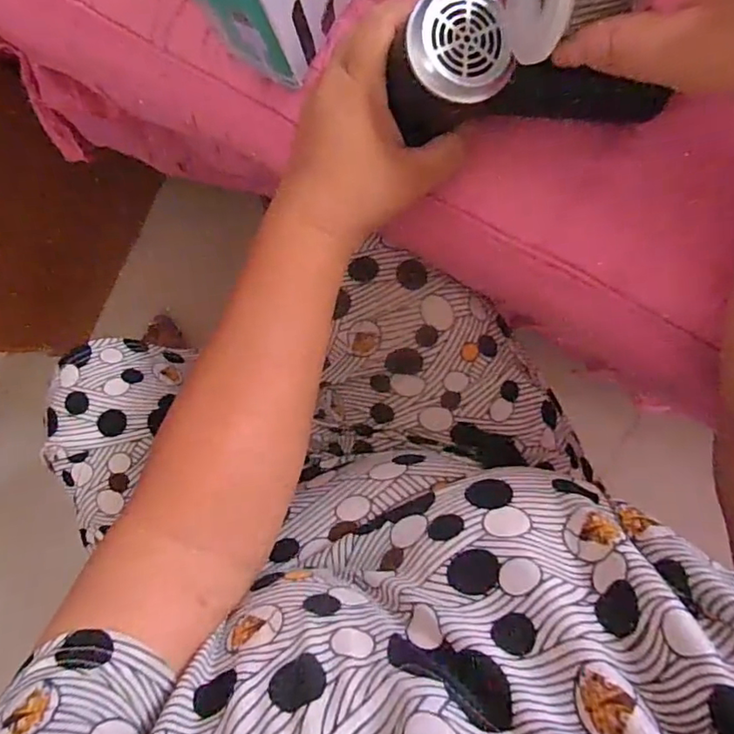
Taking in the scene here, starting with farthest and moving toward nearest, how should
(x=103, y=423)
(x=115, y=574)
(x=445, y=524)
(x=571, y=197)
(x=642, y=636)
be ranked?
(x=103, y=423), (x=571, y=197), (x=445, y=524), (x=115, y=574), (x=642, y=636)

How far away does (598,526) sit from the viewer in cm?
26.5

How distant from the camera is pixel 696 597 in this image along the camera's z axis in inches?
9.41

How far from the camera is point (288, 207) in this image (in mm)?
303

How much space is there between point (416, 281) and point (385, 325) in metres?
0.039

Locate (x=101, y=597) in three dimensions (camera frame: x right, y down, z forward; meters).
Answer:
(-0.122, 0.105, 0.246)

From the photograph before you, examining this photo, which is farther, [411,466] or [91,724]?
[411,466]

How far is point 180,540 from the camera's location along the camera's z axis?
0.856ft

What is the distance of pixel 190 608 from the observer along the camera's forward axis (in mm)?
253

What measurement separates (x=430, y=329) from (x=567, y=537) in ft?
0.561

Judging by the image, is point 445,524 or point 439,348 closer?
point 445,524

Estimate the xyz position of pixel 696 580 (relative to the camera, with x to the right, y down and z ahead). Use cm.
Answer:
(13.0, 8.5, 24.1)

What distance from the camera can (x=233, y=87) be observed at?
0.347 m

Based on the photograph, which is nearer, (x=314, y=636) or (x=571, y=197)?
(x=314, y=636)

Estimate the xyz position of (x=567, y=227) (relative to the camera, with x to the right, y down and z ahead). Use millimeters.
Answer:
(116, -83, 334)

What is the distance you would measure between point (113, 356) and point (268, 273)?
0.709 feet

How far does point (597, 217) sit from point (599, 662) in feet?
0.751

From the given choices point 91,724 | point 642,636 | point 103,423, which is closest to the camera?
point 91,724

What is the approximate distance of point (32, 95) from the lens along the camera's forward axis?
513 millimetres

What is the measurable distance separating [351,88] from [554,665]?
0.273 m

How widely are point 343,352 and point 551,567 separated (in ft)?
0.698

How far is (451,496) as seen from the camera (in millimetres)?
307

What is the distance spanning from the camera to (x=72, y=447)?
16.21 inches
